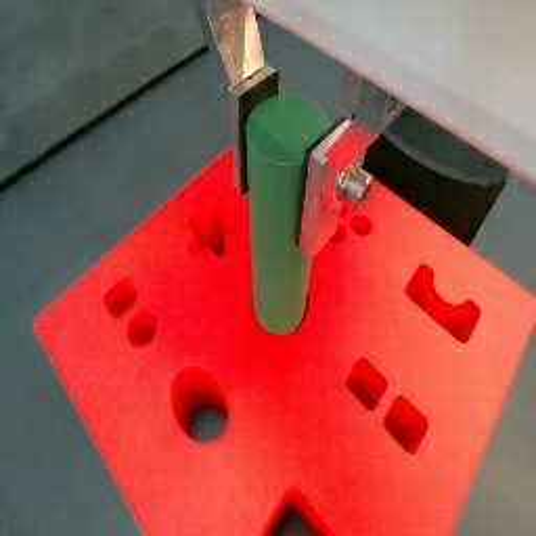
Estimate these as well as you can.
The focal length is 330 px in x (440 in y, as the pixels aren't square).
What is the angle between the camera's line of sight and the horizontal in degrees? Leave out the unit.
54
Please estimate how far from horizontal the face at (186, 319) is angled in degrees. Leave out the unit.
0
